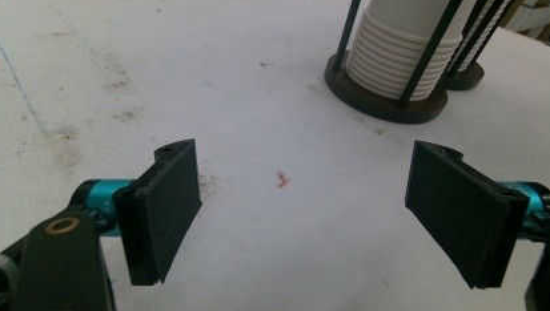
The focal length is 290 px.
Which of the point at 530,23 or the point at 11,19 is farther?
the point at 530,23

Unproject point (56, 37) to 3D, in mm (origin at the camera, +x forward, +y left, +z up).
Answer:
(241, 184, 100)

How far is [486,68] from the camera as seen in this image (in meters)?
0.346

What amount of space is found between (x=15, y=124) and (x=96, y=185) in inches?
5.21

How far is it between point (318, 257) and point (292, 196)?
37mm

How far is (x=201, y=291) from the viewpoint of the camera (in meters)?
0.111

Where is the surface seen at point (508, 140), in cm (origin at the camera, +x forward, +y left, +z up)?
(23.6, -19.3, 1.3)

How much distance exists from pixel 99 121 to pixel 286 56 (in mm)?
178

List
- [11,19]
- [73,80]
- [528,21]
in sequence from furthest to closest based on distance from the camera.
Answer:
1. [528,21]
2. [11,19]
3. [73,80]

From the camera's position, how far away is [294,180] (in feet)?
0.540

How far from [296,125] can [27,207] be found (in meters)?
0.153

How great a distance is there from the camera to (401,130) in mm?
220

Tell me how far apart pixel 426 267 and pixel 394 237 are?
19 mm

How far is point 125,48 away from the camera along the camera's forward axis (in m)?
0.247

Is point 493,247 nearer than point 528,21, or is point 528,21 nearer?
point 493,247

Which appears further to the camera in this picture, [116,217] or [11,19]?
[11,19]

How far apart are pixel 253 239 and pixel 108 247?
0.058m

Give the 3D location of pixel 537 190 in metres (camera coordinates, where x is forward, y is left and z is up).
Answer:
(0.073, -0.067, -0.009)

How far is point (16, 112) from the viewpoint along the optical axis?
0.169 metres

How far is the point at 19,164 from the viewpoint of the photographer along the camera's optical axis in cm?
14.2

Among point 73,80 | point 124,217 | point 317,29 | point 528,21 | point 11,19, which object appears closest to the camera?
point 124,217

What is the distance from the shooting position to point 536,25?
2.685m

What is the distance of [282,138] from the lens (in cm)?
19.1
